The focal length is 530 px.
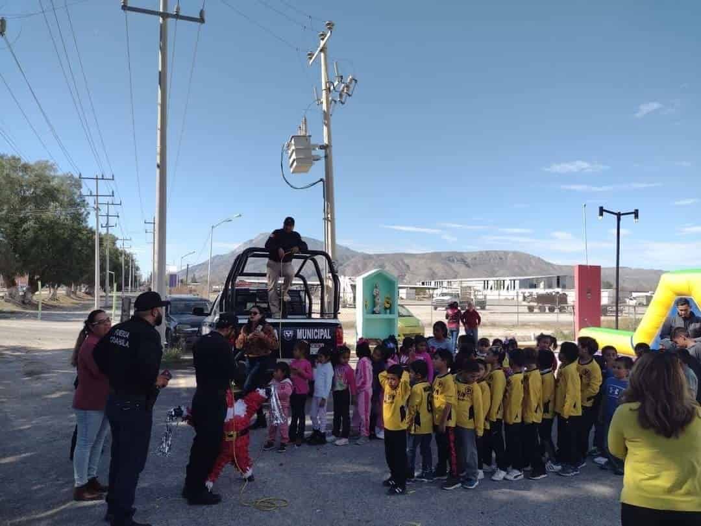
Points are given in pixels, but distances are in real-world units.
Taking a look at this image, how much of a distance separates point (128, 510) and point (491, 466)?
3757 mm

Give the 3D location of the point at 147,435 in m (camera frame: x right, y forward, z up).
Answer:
(-1.66, 4.29, -1.41)

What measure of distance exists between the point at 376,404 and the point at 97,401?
11.5 ft

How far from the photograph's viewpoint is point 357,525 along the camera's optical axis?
4.30 meters

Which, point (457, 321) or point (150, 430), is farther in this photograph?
point (457, 321)

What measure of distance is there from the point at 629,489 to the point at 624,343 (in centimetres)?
974

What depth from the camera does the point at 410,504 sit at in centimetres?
474

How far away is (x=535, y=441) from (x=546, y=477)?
39 cm

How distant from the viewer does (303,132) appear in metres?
15.3

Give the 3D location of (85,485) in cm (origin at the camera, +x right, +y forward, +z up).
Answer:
(-241, 478, -202)

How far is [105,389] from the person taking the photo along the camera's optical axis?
486 cm

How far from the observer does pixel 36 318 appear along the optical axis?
3034 centimetres

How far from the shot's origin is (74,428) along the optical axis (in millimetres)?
7039

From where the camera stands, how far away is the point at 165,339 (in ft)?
46.2

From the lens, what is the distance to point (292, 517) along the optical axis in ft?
14.6

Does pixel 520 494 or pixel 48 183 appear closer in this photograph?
pixel 520 494

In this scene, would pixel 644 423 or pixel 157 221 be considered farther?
pixel 157 221

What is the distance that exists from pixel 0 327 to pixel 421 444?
23345mm

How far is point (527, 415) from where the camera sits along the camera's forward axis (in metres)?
5.58

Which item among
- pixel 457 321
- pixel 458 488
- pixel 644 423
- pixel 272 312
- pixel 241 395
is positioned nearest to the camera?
pixel 644 423

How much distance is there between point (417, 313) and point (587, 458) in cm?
3679

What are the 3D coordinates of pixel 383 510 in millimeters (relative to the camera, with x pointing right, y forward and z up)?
(293, 4613, -2168)

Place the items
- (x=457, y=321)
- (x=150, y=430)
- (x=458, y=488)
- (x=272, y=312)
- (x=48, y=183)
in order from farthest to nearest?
(x=48, y=183)
(x=457, y=321)
(x=272, y=312)
(x=458, y=488)
(x=150, y=430)
